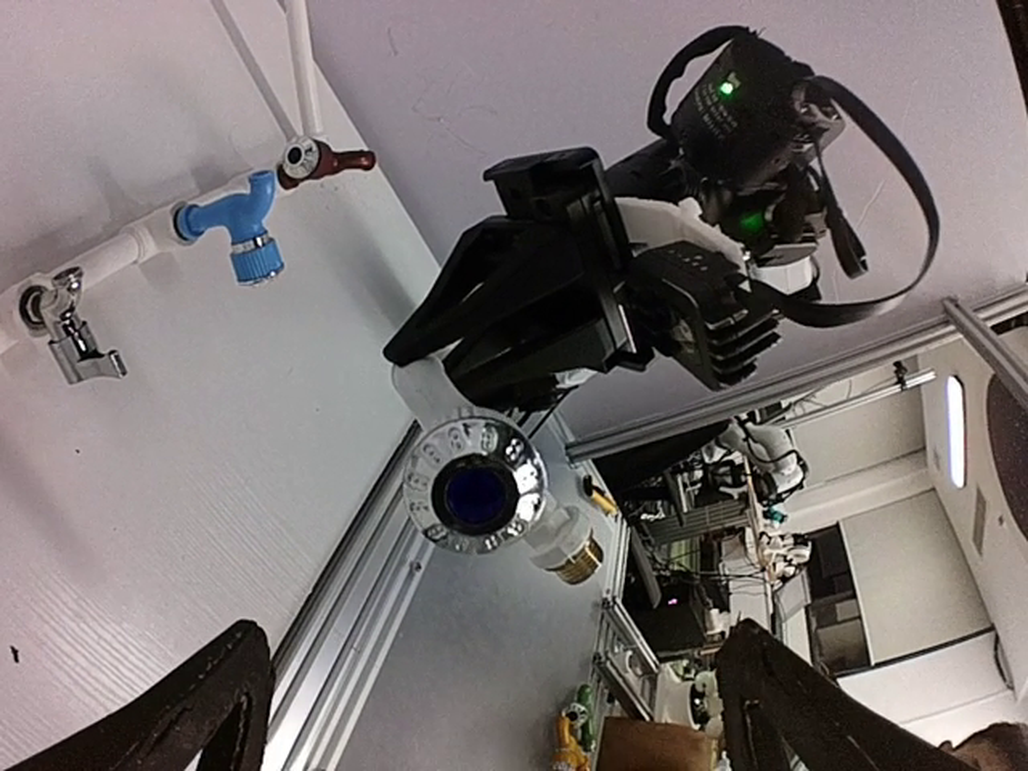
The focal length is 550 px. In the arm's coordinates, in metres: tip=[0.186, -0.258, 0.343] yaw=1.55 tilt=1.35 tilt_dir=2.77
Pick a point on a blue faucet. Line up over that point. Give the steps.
Blue faucet: pixel (241, 212)
Spot straight below the gripper: (55, 650)
Offset right in the picture: about -0.033 m (measured in the arm's xy plane; from this camera angle, the point appears right of the landing spot)
Offset up in the picture: about 0.297 m
Picture right, in the arm's axes = (cos(yaw), sin(yaw)) = (cos(1.55), sin(1.55)) = (0.021, 1.000)
Picture up, in the arm's axes = (-sin(yaw), cos(yaw)) = (-1.000, 0.021)
Move = offset right * picture right + offset up * picture up = -0.033 * (0.021, 1.000) + 0.297 * (-1.000, 0.021) = (-0.298, -0.027) m
New position = tip + move = (0.186, -0.258) + (-0.298, -0.027) = (-0.112, -0.285) m
Distance to move = sqrt((-0.298)^2 + (-0.027)^2) = 0.299 m
Lined up to begin with (within 0.02 m)? 0.299 >= 0.02, so no
